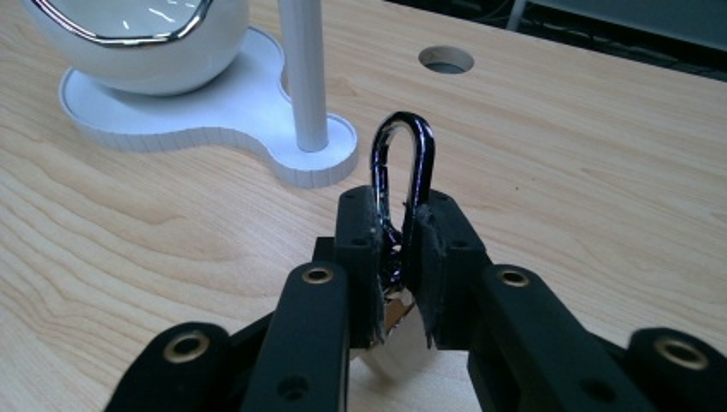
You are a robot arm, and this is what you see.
Note to self: check how much farther the spot at pixel x=43, y=371 is from the camera than the spot at pixel x=506, y=325. Give it in centimetres. A rough figure will do. Number only.
=> 10
Which is nearer in depth, the white stand at x=258, y=110 or the spot at pixel x=609, y=210?
=> spot at pixel x=609, y=210
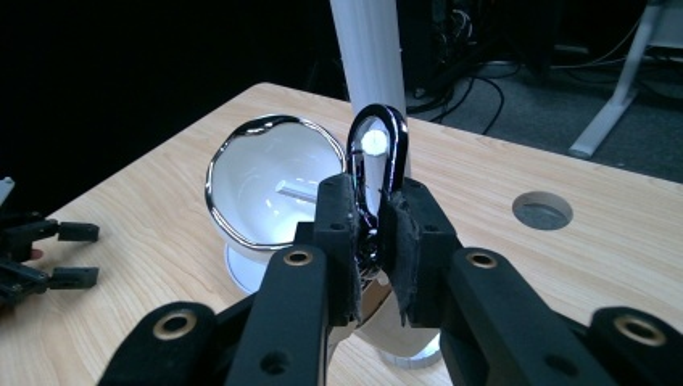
Note to self: check how much farther the spot at pixel x=192, y=50 is from the camera than the round white bowl at x=266, y=185. Give it in centimetres. A rough figure will do. Number only.
=> 79
Which is nearer in depth, the spot at pixel x=182, y=264 or the small white peg at x=372, y=143?
=> small white peg at x=372, y=143
